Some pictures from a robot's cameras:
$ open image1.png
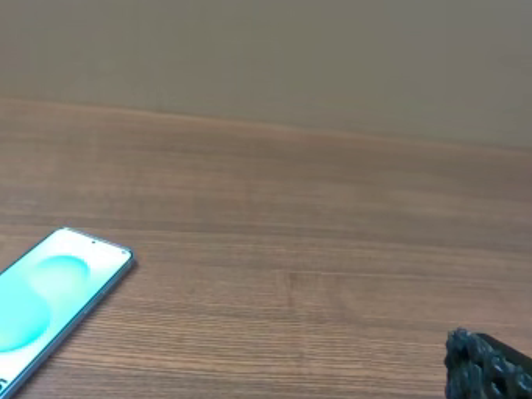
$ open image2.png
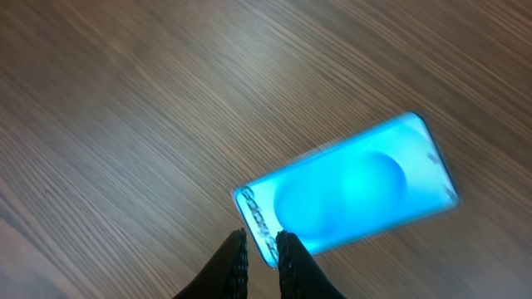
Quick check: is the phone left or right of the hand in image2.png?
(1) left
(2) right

(2)

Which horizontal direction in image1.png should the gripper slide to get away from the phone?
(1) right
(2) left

(1)

